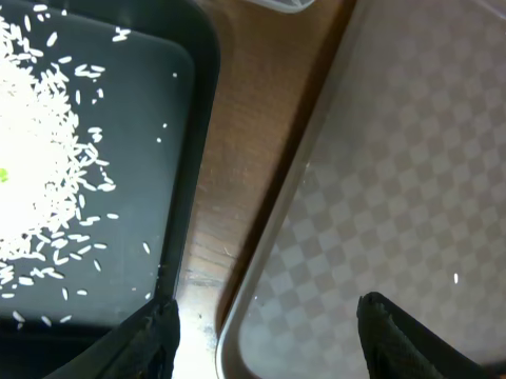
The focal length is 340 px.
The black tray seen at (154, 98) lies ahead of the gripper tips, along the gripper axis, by 11 cm.
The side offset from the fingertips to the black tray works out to 6 cm left.
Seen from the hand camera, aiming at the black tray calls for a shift up.
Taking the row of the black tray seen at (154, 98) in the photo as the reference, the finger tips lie below it.
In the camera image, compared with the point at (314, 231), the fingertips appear lower.
